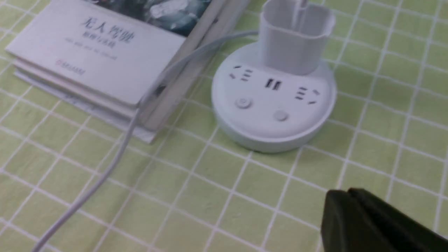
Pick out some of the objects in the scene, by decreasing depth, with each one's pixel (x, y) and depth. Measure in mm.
- white book: [100, 57]; 357 mm
- white power plug: [274, 93]; 336 mm
- round white power strip: [262, 108]; 329 mm

